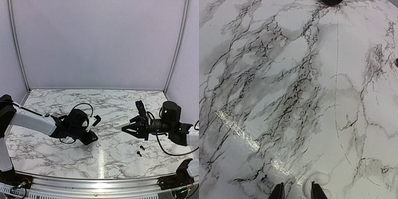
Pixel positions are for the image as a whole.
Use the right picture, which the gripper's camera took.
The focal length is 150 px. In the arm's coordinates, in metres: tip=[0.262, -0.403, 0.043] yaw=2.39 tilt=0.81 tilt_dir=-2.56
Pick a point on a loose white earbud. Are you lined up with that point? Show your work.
Loose white earbud: pixel (317, 180)
Spot straight below the gripper: (289, 184)
Offset right in the picture ≈ 0.026 m
Offset up in the picture ≈ 0.003 m
Picture right, in the arm's axes = (cos(yaw), sin(yaw)) = (cos(2.39), sin(2.39)) = (-0.731, 0.683)
Picture up, in the arm's axes = (-sin(yaw), cos(yaw)) = (-0.683, -0.731)
Move = offset right * picture right + offset up * picture up = 0.026 * (-0.731, 0.683) + 0.003 * (-0.683, -0.731) = (-0.021, 0.016) m
Goal = tip + move = (0.262, -0.403) + (-0.021, 0.016) = (0.241, -0.387) m
Distance to move = sqrt((-0.021)^2 + 0.016^2) = 0.026 m
Lined up (within 0.02 m)? 0.026 >= 0.02, so no
